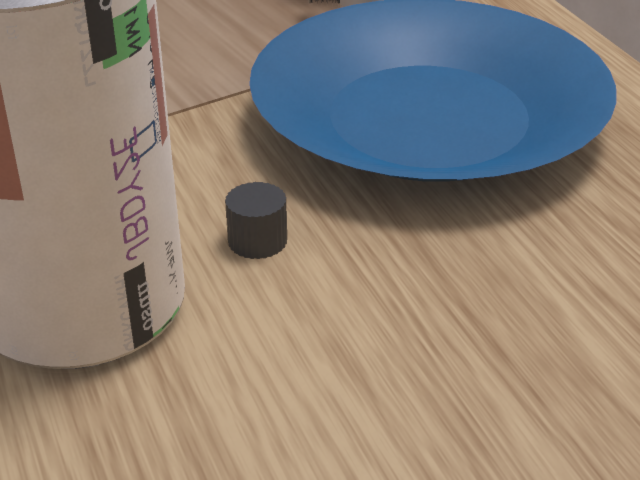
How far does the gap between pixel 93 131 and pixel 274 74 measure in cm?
16.5

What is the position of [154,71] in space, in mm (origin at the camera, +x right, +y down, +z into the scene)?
(-44, -45, 294)

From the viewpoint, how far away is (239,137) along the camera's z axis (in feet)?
1.418

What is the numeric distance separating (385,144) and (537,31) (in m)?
0.094

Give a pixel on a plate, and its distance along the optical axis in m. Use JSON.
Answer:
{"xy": [433, 89], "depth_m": 0.453}

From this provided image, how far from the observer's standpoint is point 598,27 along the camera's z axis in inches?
41.55

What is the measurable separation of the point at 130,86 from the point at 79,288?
0.198ft

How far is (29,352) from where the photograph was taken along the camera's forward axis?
0.322m

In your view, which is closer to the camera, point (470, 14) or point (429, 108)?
point (429, 108)

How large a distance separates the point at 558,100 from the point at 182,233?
0.158 metres

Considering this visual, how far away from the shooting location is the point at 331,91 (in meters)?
0.450

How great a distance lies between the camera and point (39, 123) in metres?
0.274

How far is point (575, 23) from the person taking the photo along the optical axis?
50.9 cm

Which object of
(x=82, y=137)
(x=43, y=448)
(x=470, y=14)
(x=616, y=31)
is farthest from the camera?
(x=616, y=31)

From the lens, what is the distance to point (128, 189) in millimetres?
299

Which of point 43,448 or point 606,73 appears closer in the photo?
point 43,448

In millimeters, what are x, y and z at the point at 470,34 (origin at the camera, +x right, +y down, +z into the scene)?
(64, -87, 473)

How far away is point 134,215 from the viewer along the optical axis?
0.305m
